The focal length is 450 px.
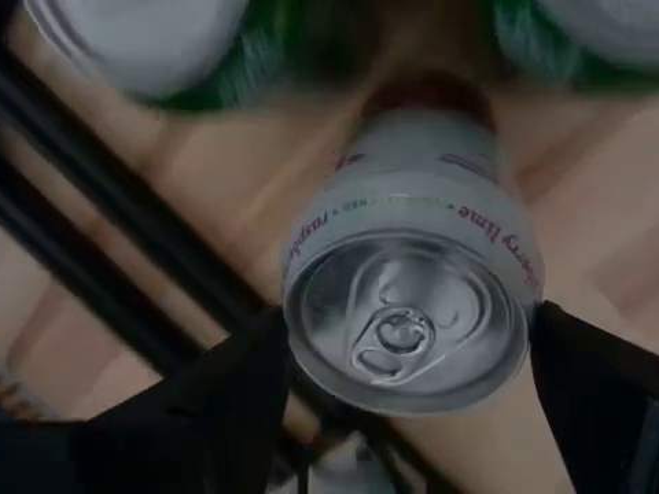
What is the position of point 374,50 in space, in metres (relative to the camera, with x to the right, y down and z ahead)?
(0.021, -0.089, 0.201)

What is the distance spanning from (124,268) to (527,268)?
242 mm

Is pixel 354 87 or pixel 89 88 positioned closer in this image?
pixel 354 87

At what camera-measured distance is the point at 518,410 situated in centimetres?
23.4

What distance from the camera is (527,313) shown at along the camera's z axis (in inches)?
3.70

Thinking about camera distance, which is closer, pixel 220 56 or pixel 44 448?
pixel 44 448

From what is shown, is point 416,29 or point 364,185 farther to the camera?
point 416,29

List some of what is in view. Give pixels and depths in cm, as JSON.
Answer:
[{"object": "silver-white soda can", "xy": [429, 225], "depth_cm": 9.1}]

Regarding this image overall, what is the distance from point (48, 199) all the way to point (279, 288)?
5.81 inches

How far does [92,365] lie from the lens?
300mm

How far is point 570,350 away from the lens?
0.08 meters

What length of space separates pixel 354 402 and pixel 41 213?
0.772 ft

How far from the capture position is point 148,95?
0.11 metres

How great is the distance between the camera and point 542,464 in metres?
0.24

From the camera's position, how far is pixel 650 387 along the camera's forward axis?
61 millimetres

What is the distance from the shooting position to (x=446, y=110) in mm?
152

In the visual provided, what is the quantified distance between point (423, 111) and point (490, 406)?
171 mm

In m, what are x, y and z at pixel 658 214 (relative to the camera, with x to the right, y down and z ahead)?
(0.148, -0.015, 0.189)
